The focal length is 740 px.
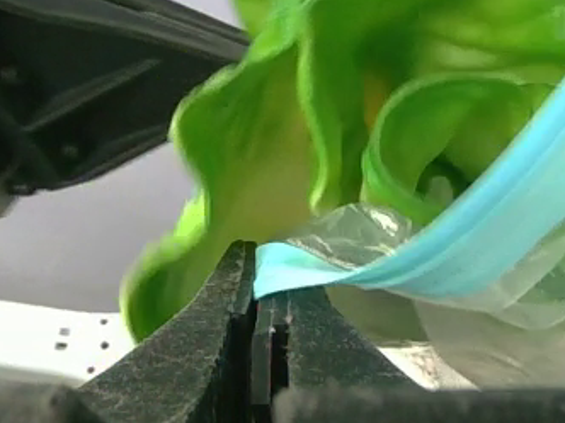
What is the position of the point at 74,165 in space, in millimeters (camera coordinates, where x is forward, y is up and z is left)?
(236, 15, 66)

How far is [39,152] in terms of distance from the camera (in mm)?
228

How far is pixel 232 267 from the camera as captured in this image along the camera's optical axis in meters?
0.13

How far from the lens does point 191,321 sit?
0.330 ft

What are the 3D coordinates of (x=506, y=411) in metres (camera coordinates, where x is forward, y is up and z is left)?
(0.034, -0.009, -0.010)

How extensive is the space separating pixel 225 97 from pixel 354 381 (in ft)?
0.26

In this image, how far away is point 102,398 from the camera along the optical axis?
0.245 ft

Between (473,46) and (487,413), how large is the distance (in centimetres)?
12.0

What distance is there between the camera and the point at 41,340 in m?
0.51

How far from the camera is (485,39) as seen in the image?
5.58 inches

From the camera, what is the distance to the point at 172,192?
31.01 inches

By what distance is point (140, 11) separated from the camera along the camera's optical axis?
0.704ft

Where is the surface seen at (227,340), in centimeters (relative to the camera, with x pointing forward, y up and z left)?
(9.4, -1.6, 0.7)

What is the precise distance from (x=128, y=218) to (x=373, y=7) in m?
0.67

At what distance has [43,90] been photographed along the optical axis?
0.23 meters
